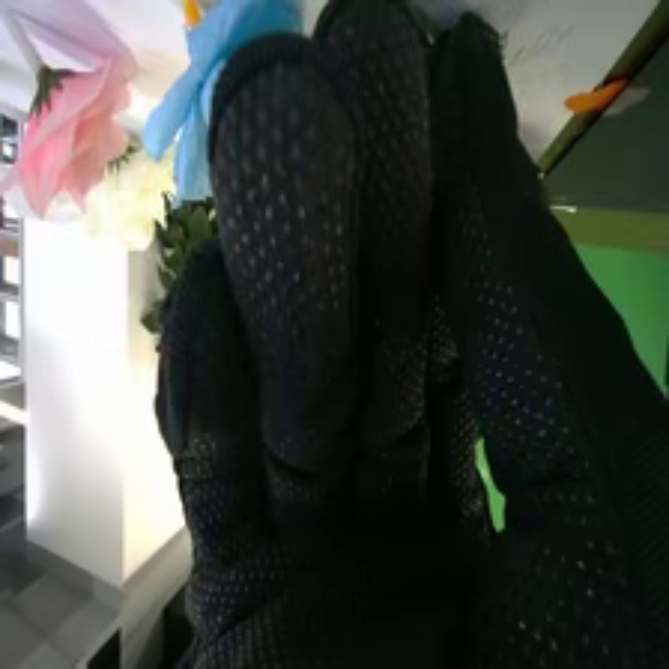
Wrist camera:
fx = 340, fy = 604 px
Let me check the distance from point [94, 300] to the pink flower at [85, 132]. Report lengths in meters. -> They're about 3.19 metres apart.
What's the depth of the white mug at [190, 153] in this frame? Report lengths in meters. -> This image doesn't seem to have a white mug in it.
